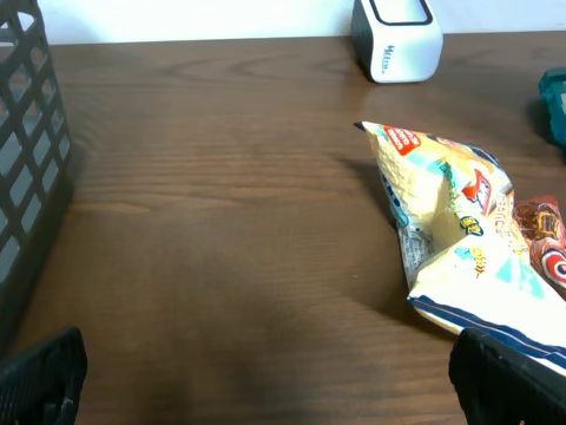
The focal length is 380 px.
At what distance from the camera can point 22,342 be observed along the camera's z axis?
0.22m

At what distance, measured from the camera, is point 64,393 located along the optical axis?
0.09 meters

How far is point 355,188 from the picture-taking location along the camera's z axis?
1.118 feet

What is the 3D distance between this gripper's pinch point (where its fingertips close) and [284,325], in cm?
15.4

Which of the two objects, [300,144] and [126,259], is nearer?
[126,259]

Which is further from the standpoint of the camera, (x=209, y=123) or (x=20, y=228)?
(x=209, y=123)

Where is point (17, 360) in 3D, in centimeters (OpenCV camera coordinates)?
(-5.2, 2.9, 7.2)

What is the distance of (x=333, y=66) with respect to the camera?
50.8cm

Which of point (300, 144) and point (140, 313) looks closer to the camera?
point (140, 313)

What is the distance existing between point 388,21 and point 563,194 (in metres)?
0.26

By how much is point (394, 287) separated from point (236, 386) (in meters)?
0.13

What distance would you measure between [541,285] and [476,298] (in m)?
0.04

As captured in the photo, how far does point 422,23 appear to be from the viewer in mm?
457

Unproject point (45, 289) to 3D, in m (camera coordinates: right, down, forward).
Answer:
(-0.160, 0.052, 0.248)

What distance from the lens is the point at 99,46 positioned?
51.8cm

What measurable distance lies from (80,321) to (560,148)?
0.47 meters

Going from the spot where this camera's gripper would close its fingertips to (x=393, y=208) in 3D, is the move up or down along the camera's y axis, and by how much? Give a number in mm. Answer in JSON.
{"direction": "up", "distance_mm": 37}

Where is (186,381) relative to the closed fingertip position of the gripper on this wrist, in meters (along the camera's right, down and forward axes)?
(-0.050, 0.063, 0.120)

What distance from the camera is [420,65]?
470mm

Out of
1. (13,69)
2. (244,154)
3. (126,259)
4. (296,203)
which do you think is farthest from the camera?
(244,154)

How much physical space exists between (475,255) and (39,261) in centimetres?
27.0

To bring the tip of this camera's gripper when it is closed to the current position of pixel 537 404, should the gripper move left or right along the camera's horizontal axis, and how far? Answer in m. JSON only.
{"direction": "right", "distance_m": 0.050}

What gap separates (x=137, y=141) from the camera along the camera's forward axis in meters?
0.37

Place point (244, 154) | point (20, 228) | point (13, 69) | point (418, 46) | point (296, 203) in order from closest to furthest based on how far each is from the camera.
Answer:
point (13, 69), point (20, 228), point (296, 203), point (244, 154), point (418, 46)

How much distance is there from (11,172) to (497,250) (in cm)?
26.0

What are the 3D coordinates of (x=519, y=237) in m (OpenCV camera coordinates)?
(0.169, 0.018, 0.280)

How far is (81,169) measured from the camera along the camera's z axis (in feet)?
1.10
